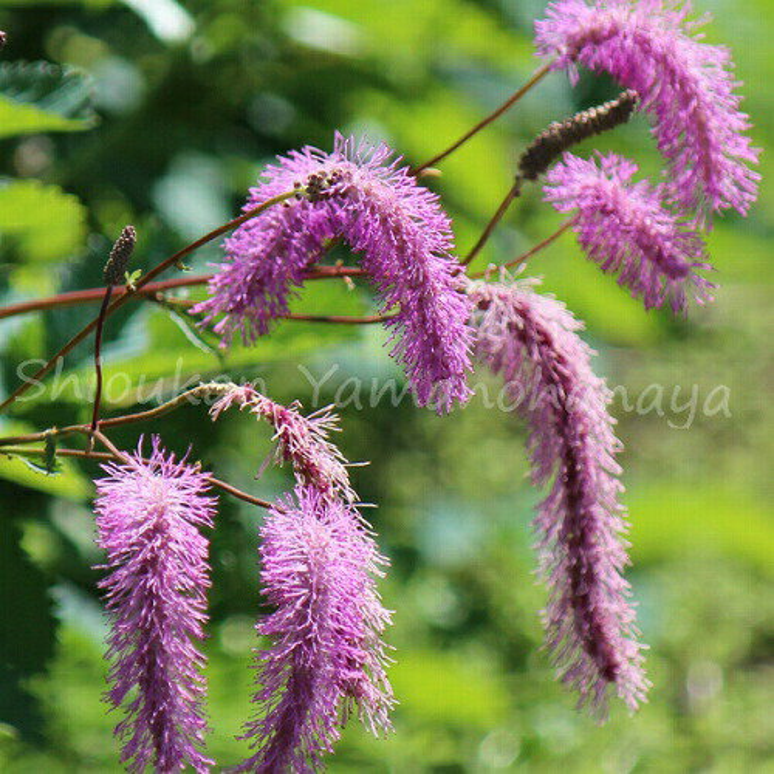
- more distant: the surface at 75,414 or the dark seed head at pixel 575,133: The surface at 75,414
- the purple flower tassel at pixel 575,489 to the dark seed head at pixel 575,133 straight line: 8.0 cm
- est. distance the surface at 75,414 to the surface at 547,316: 14.6 cm
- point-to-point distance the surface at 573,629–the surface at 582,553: 2.0 cm
